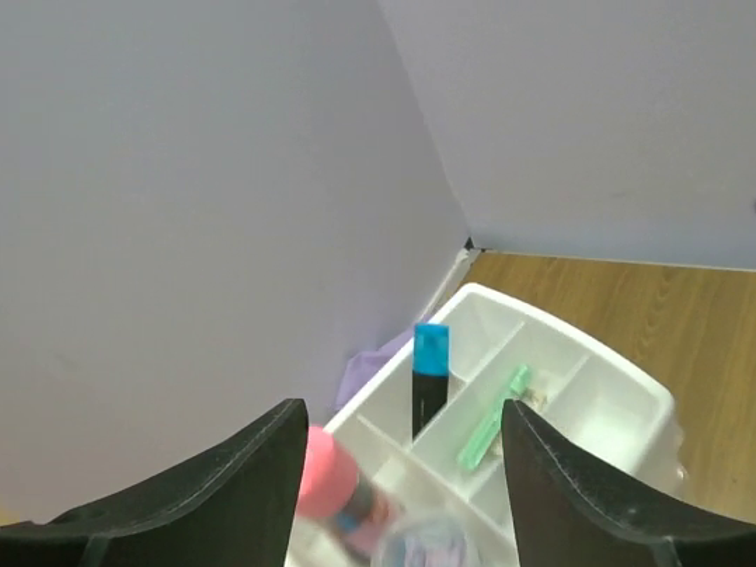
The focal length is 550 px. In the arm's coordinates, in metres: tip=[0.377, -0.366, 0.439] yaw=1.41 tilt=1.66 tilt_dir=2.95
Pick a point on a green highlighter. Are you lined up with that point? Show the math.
Green highlighter: at (484, 435)
Where the gripper would land if lowered straight down: below the image
Offset right in the image ≈ -0.026 m
Offset up in the image ≈ 0.128 m
Image right, in the arm's axes = (cos(yaw), sin(yaw)) = (cos(1.41), sin(1.41)) = (0.160, 0.987)
Image up, in the arm's axes = (-sin(yaw), cos(yaw)) = (-0.987, 0.160)
Move = offset right × image right + offset up × image up = -0.026 × (0.160, 0.987) + 0.128 × (-0.987, 0.160) = (-0.130, -0.005) m
Goal = tip + move = (0.377, -0.366) + (-0.130, -0.005) = (0.247, -0.371) m
Length of the move = √((-0.130)² + (-0.005)²) = 0.130 m
Lined up (within 0.02 m)? 0.130 ≥ 0.02, so no
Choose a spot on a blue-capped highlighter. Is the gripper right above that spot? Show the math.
Blue-capped highlighter: at (431, 337)
Where the gripper would land if lowered straight down: below the image
Offset right in the image ≈ -0.042 m
Offset up in the image ≈ 0.173 m
Image right, in the arm's axes = (cos(yaw), sin(yaw)) = (cos(1.41), sin(1.41)) = (0.160, 0.987)
Image up, in the arm's axes = (-sin(yaw), cos(yaw)) = (-0.987, 0.160)
Move = offset right × image right + offset up × image up = -0.042 × (0.160, 0.987) + 0.173 × (-0.987, 0.160) = (-0.177, -0.014) m
Goal = tip + move = (0.377, -0.366) + (-0.177, -0.014) = (0.200, -0.380) m
Length of the move = √((-0.177)² + (-0.014)²) = 0.178 m
Lined up (within 0.02 m)? 0.178 ≥ 0.02, so no
